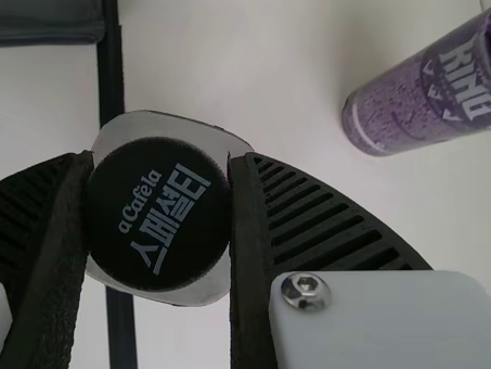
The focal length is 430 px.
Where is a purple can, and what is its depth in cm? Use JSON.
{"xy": [470, 83], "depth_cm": 19.5}
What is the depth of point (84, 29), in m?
0.310
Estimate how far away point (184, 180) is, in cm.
10.4
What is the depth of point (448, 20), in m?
0.353
